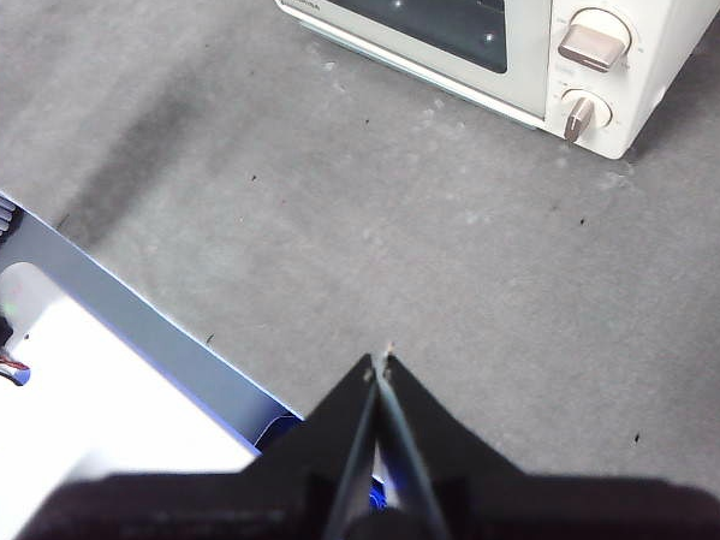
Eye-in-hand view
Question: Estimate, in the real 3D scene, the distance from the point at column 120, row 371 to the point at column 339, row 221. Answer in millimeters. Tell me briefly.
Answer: Looks like 239 mm.

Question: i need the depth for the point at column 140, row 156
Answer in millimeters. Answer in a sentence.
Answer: The depth is 579 mm.

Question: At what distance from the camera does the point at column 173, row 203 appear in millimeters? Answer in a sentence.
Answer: It's roughly 547 mm from the lens.

